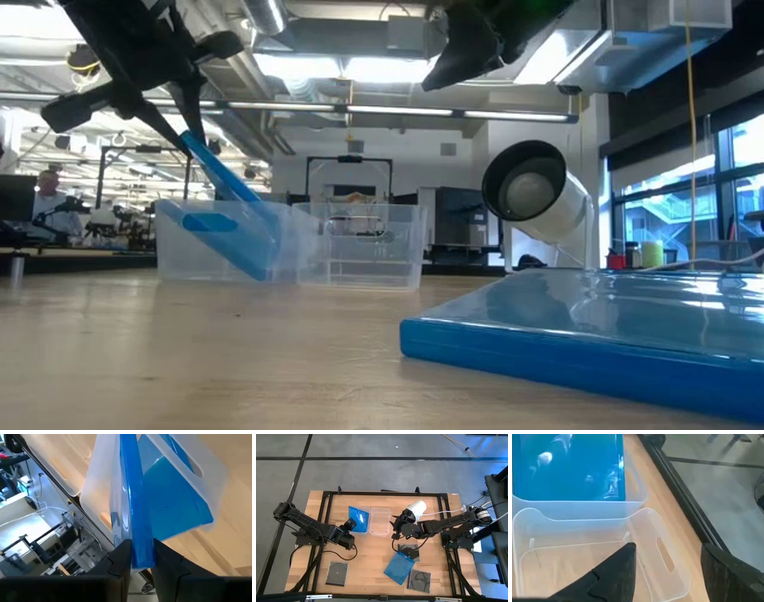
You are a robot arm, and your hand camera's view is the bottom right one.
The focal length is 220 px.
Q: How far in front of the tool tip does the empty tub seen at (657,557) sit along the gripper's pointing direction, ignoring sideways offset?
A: That'd be 25.6 cm.
